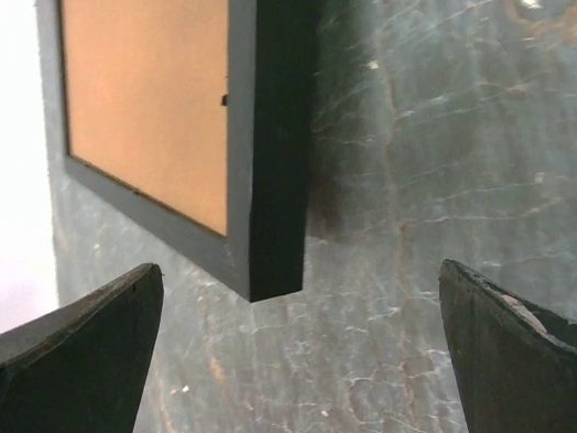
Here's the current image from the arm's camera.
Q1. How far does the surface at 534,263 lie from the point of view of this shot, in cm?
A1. 15.7

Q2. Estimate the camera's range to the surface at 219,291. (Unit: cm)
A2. 31.2

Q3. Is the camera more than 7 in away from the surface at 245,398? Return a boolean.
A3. true

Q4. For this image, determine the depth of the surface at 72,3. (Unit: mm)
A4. 374

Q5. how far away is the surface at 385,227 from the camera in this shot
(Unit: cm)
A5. 20.3

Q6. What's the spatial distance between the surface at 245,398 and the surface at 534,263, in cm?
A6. 21.0

